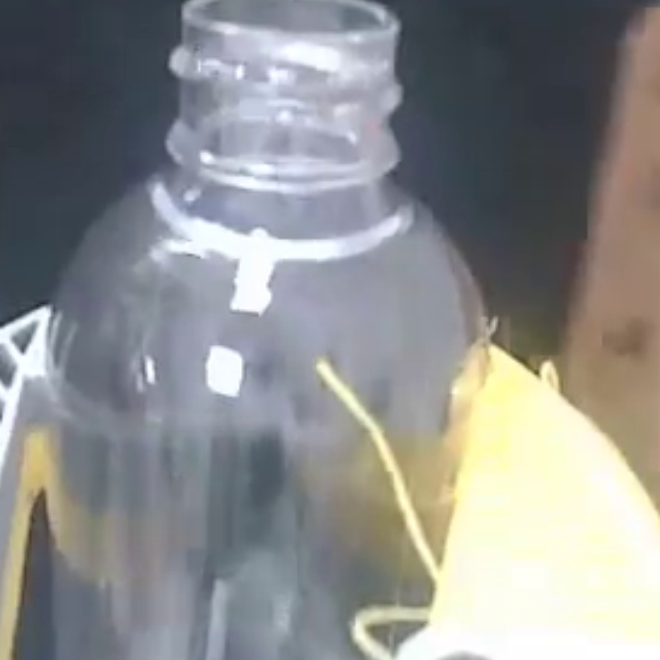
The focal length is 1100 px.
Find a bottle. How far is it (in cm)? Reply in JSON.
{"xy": [221, 504], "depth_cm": 10.3}
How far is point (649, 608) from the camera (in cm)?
8.7
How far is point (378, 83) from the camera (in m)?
0.11
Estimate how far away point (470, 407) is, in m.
0.11
